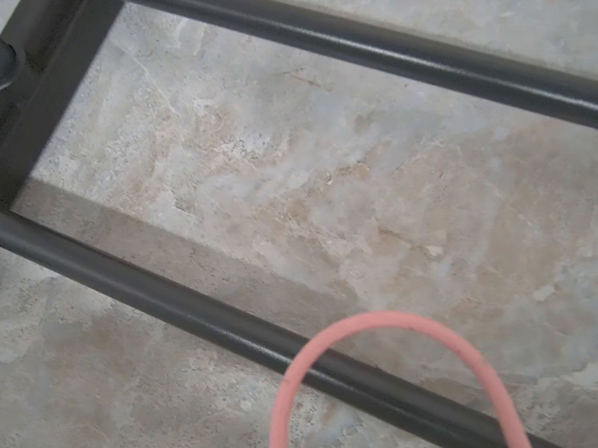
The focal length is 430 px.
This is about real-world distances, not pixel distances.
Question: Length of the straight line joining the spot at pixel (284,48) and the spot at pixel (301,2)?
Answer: Best guess: 4 cm.

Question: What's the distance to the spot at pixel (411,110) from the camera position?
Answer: Close to 26 cm.

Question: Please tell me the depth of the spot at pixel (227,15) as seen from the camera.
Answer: Close to 25 cm.

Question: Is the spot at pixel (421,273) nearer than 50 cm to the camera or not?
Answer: Yes

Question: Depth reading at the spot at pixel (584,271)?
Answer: 22 cm or so.

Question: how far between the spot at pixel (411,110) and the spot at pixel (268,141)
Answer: ~8 cm

